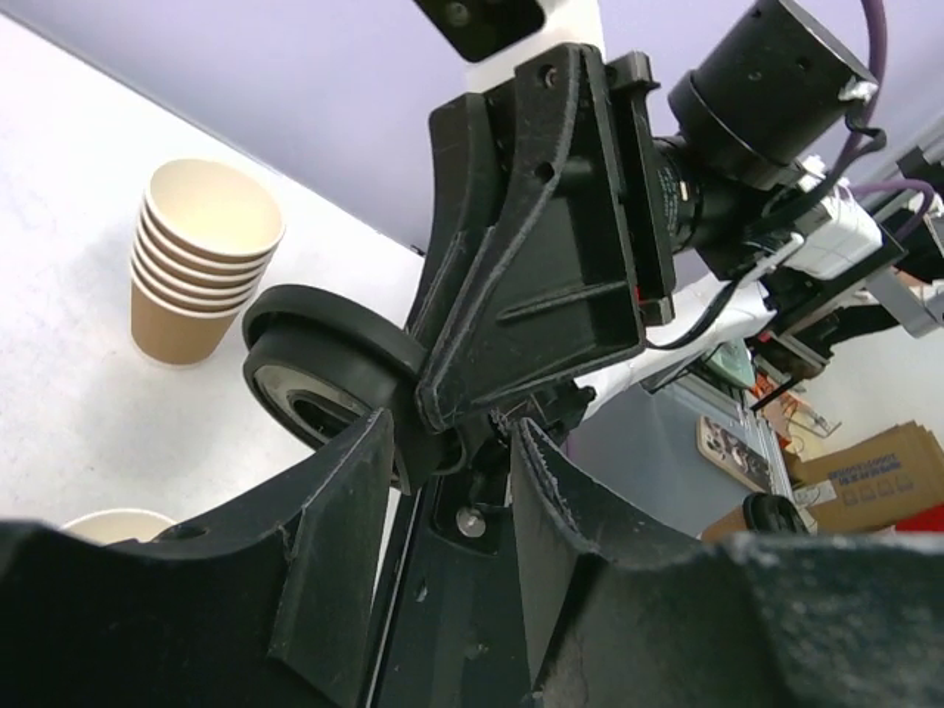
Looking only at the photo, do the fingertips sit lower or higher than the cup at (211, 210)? lower
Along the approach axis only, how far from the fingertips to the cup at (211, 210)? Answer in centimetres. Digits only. 26.8
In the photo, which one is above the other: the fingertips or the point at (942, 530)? the fingertips
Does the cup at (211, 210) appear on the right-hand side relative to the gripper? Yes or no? no
